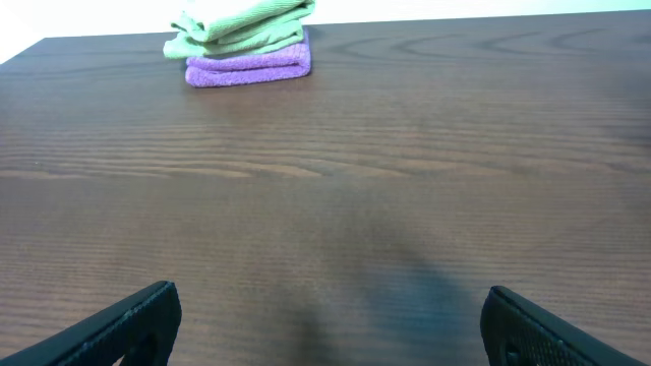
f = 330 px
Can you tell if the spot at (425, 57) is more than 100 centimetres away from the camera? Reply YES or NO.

NO.

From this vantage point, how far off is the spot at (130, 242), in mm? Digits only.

250

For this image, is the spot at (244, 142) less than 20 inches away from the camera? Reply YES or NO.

YES.

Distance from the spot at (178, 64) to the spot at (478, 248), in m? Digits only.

0.448

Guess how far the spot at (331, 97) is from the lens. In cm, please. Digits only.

37.6

